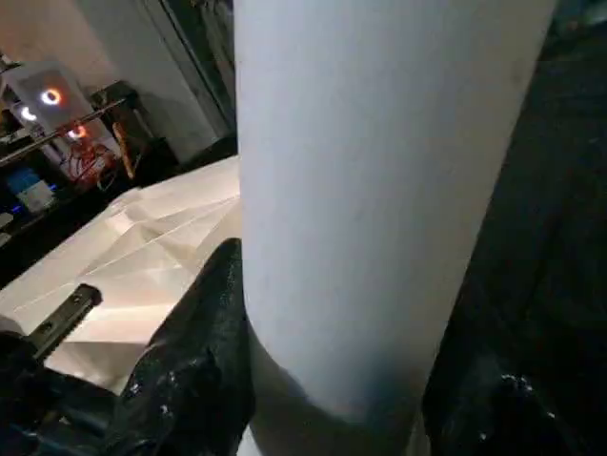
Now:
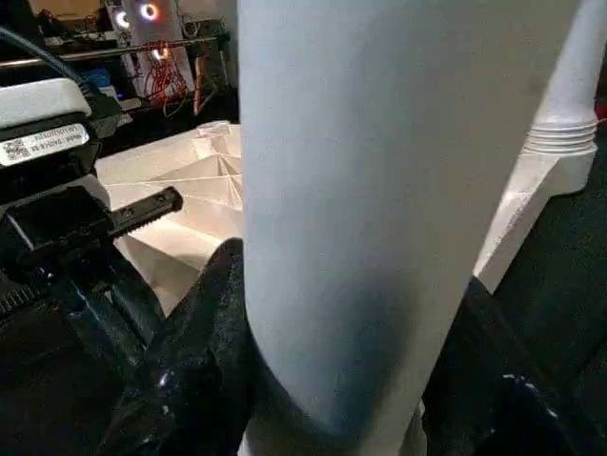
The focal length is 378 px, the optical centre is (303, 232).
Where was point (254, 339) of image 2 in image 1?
on the gripper
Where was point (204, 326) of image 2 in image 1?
on the gripper
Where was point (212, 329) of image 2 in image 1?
on the gripper
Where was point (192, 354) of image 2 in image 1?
on the gripper
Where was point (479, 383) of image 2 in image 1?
on the gripper
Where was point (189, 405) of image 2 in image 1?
on the gripper
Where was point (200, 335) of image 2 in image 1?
on the gripper
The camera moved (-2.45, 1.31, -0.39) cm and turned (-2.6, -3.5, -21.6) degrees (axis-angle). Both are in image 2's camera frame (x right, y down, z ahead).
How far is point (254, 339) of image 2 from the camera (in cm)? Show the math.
Match in image 1: it moves with the camera, so can't triangulate
Depth ≈ 7.1 cm
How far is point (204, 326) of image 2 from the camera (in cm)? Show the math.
Match in image 1: it moves with the camera, so can't triangulate
Depth ≈ 6.5 cm
